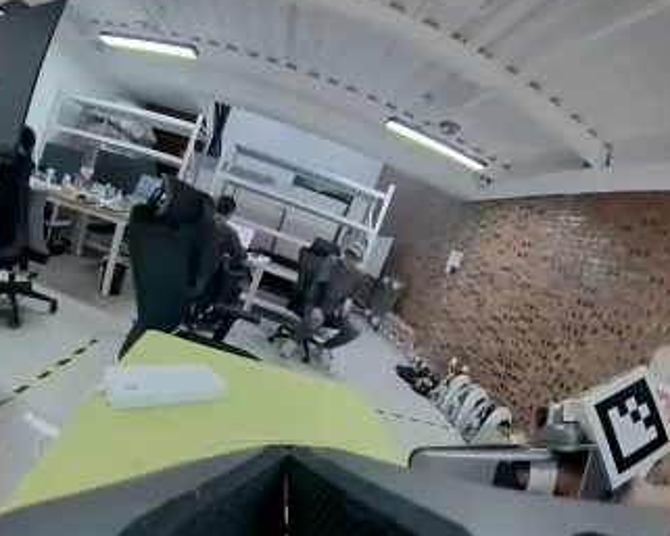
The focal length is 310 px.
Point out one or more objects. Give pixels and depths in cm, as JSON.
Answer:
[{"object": "power strip", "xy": [163, 384], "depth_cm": 47.1}]

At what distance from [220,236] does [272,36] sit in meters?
2.23

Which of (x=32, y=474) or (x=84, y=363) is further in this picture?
(x=84, y=363)

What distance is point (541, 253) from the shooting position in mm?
2962

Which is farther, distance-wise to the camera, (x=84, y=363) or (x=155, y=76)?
(x=155, y=76)

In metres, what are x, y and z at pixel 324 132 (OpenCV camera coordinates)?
(-0.102, -1.752, 3.968)

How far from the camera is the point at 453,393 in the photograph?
290.5 cm

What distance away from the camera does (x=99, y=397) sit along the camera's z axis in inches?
15.58

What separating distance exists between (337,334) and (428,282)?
7.969ft

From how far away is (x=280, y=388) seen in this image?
2.309 feet

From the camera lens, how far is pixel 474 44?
2.12 metres

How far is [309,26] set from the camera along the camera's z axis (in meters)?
2.52

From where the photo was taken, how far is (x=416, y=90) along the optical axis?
10.190 feet

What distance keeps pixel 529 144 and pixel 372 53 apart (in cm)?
189.7

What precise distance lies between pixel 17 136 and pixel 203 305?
5.724 ft

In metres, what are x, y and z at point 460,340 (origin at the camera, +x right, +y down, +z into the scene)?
(1.496, 0.838, 3.634)

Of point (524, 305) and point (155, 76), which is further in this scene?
point (155, 76)

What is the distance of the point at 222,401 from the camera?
549mm
